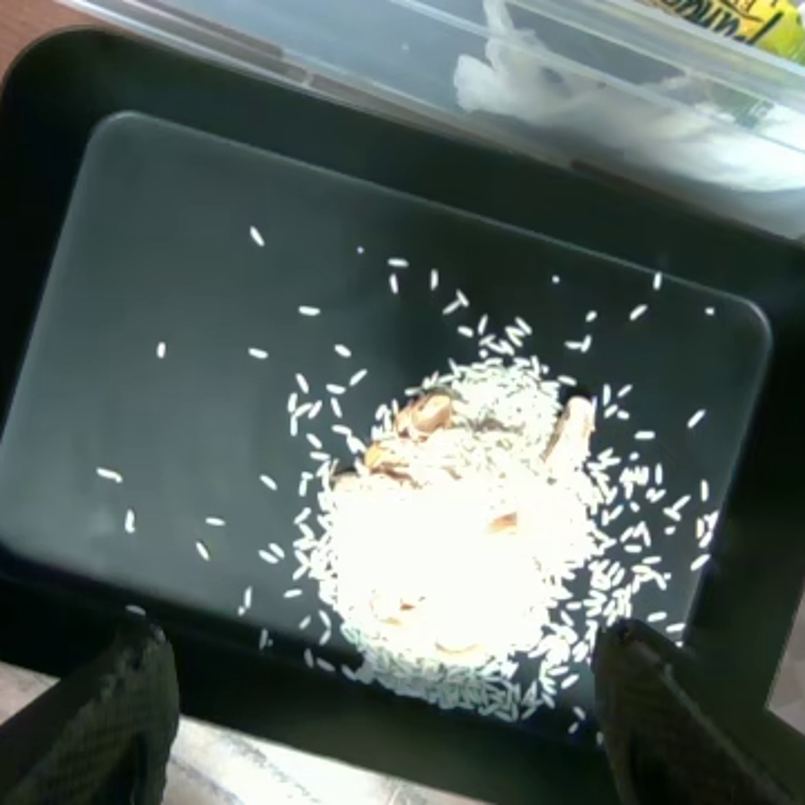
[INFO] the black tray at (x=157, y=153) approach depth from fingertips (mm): 189
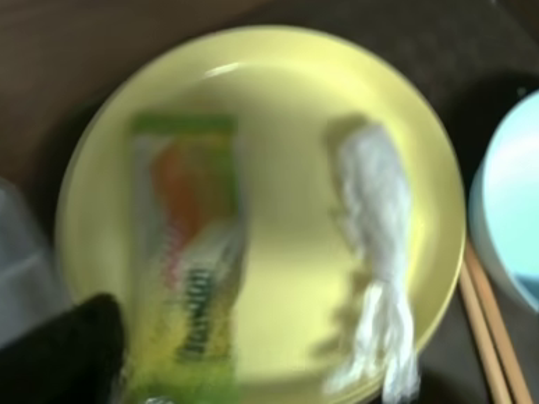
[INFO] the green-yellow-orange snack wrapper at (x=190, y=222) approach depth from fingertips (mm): 104
